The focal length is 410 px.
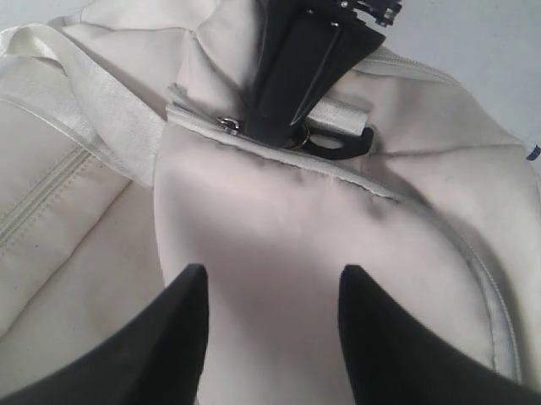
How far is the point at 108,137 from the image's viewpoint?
0.26 metres

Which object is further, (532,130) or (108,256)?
(532,130)

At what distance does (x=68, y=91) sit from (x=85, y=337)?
15.7cm

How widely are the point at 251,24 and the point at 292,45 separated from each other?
0.116ft

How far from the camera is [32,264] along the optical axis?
0.788ft

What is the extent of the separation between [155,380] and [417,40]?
39.2 centimetres

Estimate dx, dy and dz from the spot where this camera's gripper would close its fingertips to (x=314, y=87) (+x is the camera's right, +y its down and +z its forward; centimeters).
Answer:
(1.9, -7.6, 6.9)

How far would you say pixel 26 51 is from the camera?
0.933ft

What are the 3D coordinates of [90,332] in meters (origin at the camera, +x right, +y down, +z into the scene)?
(-0.100, 0.083, 0.234)

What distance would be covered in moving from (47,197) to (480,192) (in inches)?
9.49

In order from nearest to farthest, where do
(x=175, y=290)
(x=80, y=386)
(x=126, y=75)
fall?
1. (x=80, y=386)
2. (x=175, y=290)
3. (x=126, y=75)

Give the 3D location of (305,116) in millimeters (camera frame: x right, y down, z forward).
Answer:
(17, -32, 195)

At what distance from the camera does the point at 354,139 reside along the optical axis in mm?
212

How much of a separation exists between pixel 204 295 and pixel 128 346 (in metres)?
0.04

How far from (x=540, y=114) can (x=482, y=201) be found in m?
0.22

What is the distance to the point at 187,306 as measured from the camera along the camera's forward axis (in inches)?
3.67

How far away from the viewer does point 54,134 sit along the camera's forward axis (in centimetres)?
26.7

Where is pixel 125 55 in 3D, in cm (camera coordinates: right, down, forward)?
(-8.9, -8.0, 26.1)

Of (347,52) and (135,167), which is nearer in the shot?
(347,52)

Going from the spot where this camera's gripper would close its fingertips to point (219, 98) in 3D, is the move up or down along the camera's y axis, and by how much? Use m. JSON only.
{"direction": "up", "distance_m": 0.075}

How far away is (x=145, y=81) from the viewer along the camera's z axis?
26.0 cm

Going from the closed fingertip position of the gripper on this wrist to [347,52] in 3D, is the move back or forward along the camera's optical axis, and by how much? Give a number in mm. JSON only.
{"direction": "forward", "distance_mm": 68}

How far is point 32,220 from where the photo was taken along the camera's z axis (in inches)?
9.73

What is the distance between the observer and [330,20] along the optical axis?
7.20 inches

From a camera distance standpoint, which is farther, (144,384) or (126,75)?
(126,75)

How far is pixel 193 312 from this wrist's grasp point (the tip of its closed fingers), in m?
0.03

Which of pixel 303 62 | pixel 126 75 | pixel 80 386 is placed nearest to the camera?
pixel 80 386
